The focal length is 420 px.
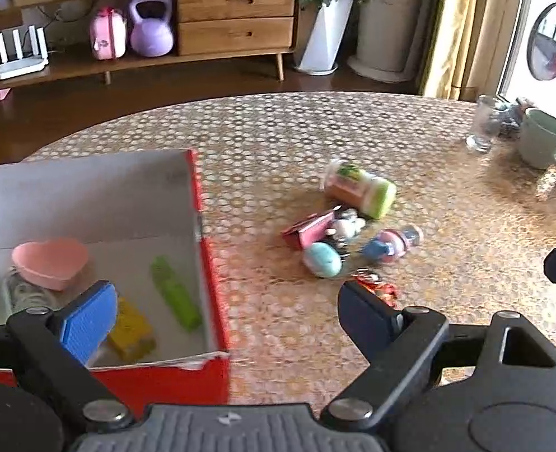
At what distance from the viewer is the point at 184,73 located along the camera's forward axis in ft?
5.908

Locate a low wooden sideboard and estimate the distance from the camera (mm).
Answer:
(176,9), 1439 mm

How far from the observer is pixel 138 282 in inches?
14.99

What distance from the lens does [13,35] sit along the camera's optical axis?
1.371 metres

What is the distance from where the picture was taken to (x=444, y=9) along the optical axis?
58.97 inches

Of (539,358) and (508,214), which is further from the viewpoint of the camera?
(508,214)

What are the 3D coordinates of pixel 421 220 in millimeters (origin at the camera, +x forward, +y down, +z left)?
(487, -4, -174)

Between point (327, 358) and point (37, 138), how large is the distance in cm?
148.0

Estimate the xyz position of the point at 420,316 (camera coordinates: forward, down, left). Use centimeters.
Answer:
(10.9, 2.5, -3.9)

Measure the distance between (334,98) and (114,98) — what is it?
1248 mm

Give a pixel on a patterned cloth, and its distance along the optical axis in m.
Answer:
[344, 133], 0.614 m

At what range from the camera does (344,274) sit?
415 mm

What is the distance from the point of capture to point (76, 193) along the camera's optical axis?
36.4 centimetres

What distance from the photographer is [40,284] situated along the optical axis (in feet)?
1.110

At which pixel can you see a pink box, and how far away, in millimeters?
[307,227], 423 millimeters

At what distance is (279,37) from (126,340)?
163.1 centimetres

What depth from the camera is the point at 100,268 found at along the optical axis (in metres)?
0.387

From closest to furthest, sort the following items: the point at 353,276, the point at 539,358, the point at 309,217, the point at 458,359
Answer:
the point at 539,358 → the point at 458,359 → the point at 353,276 → the point at 309,217

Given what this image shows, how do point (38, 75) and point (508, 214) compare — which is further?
point (38, 75)

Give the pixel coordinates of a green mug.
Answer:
[540, 138]

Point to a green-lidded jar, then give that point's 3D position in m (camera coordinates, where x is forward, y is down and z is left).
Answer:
(359, 187), at (0.460, -0.041, -0.091)

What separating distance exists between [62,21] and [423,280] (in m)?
1.867

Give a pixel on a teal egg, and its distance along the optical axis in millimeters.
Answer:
[322,260], 401 millimeters
